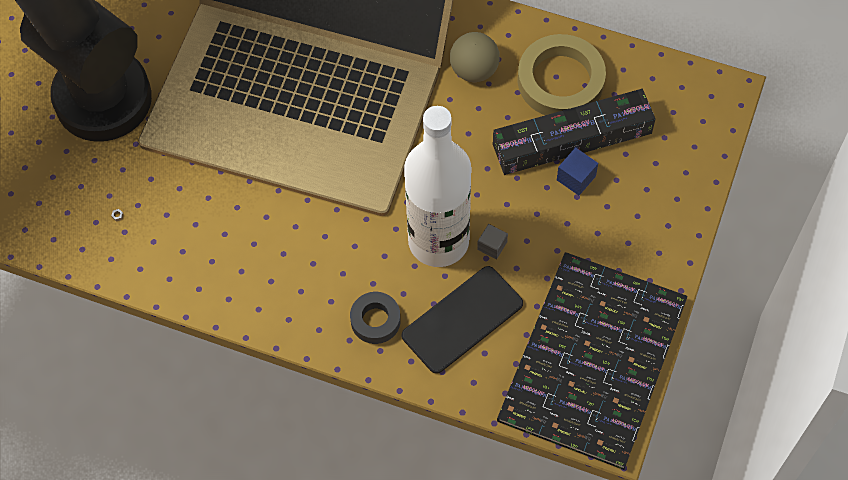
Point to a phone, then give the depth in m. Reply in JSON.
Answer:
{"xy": [462, 319], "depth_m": 1.864}

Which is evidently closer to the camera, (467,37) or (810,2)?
(467,37)

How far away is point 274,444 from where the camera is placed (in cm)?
256.8

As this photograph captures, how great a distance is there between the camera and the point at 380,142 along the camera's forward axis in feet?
6.446

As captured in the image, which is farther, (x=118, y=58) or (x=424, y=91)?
(x=424, y=91)

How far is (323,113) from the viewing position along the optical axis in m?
1.985

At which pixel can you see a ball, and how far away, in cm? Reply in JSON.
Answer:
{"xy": [474, 57], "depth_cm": 196.2}

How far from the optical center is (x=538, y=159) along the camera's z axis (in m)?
1.945

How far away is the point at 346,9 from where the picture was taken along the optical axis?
200.6 cm

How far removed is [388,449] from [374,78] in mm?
787

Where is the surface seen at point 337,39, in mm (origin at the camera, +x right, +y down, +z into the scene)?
(-114, -264, 2032)

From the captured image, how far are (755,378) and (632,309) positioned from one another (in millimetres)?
515

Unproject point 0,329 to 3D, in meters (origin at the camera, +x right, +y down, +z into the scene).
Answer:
(-0.730, 0.154, 2.664)

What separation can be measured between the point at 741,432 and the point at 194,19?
3.175 ft

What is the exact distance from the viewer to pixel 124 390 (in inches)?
102.87

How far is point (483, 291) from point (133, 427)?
0.934 meters

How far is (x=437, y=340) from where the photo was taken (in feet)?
6.078

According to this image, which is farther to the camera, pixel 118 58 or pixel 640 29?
pixel 640 29

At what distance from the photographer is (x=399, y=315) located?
1.855 m
